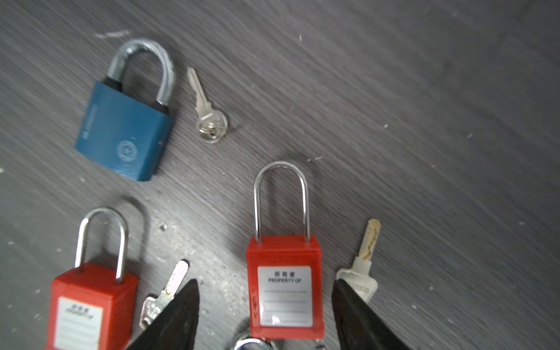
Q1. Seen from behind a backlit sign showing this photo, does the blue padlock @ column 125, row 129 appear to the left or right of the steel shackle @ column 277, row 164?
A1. right

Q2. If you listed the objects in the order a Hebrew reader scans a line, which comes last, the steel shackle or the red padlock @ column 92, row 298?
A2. the red padlock

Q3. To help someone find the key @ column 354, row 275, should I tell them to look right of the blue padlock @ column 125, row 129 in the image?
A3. yes

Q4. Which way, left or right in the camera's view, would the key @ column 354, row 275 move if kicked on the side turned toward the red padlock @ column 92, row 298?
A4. right

